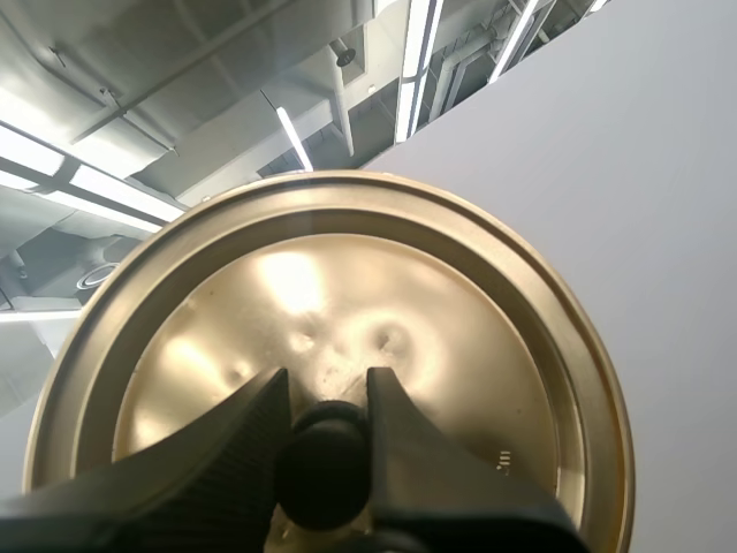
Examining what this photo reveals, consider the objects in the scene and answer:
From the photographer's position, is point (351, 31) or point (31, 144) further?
point (351, 31)

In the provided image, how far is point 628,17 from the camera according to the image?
0.207 metres

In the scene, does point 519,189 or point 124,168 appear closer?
point 519,189

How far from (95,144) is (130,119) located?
0.025 metres

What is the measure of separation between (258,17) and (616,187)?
0.210 m

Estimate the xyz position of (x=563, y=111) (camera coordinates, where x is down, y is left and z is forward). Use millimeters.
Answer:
(-74, -85, 202)

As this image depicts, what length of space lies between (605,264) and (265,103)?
22.4 cm

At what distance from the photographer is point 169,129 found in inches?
10.61

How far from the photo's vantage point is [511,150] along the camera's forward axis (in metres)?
0.200

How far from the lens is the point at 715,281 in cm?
19.6

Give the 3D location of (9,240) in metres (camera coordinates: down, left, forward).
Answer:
(-0.020, 0.222, 0.269)

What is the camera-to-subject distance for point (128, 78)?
0.239 m

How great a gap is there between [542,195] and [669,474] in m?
0.136

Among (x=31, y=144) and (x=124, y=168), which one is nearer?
(x=31, y=144)

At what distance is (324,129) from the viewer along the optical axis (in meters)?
0.329

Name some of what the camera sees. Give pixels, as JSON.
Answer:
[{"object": "gold lid", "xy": [346, 300]}]

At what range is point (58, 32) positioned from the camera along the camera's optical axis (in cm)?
21.2

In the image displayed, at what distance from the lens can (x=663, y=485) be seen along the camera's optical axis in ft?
0.647
